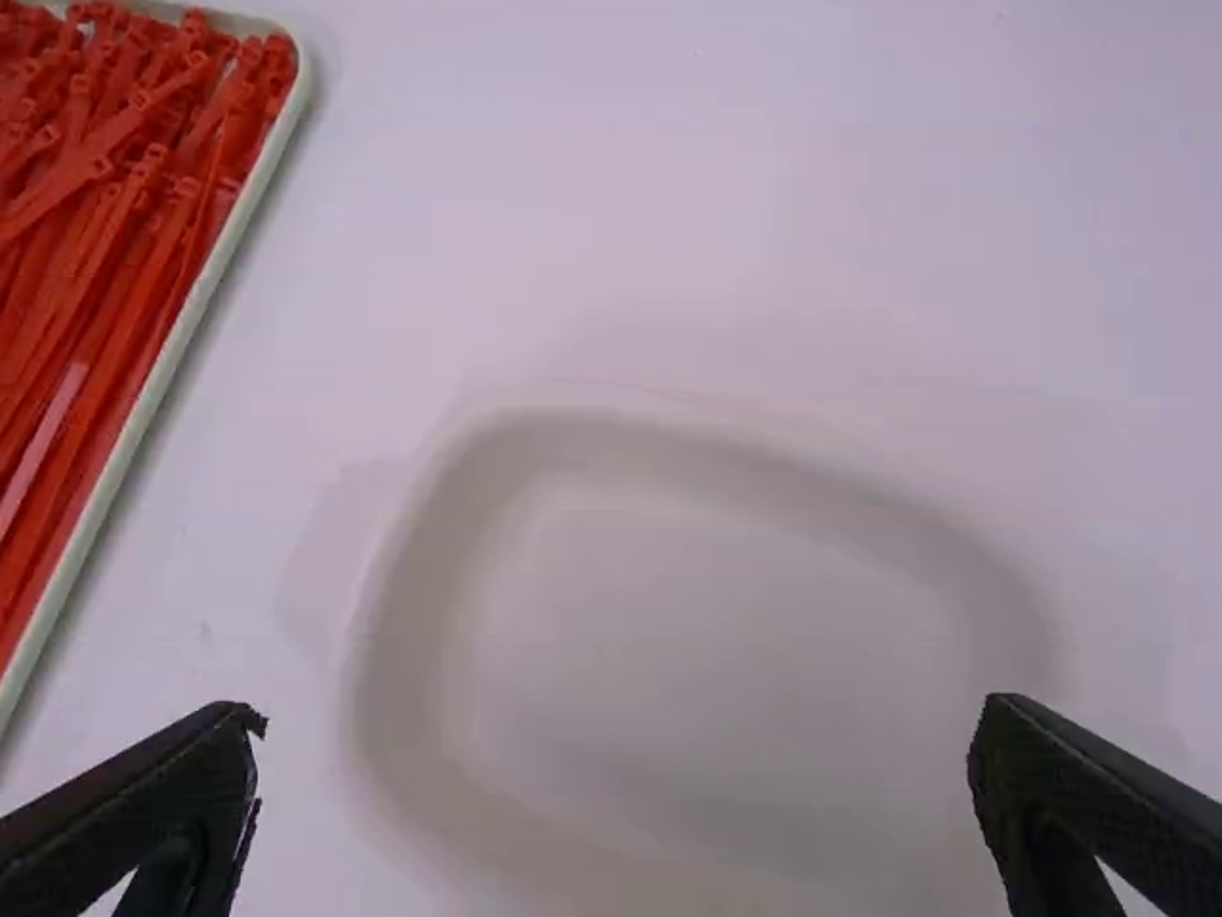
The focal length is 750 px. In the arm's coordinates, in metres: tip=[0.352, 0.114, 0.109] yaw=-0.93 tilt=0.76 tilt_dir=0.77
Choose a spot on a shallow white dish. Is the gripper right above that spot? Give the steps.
Shallow white dish: pixel (705, 631)
Where the gripper would land: (678, 715)
Offset right in the image ≈ 0.009 m
Offset up in the image ≈ 0.026 m
Image right, in the arm's axes = (cos(yaw), sin(yaw)) = (cos(-0.93), sin(-0.93)) = (0.598, -0.802)
Image up, in the arm's axes = (-sin(yaw), cos(yaw)) = (0.802, 0.598)
Move = offset right * image right + offset up * image up = 0.009 * (0.598, -0.802) + 0.026 * (0.802, 0.598) = (0.026, 0.008) m
New position = tip + move = (0.352, 0.114) + (0.026, 0.008) = (0.378, 0.122) m
Distance to move = sqrt(0.026^2 + 0.008^2) = 0.027 m
Lined up (within 0.02 m)? 0.027 >= 0.02, so no
